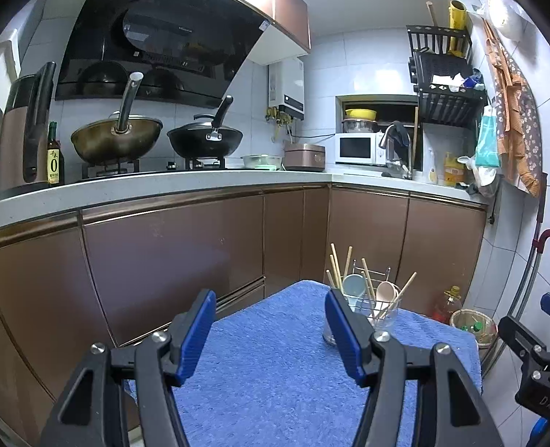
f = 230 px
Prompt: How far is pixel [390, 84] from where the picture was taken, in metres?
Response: 1.338 metres

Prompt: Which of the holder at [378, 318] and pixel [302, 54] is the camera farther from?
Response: pixel [302, 54]

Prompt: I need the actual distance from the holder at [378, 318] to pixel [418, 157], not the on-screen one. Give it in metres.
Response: 1.464 metres

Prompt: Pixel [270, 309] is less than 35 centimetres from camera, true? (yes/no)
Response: no

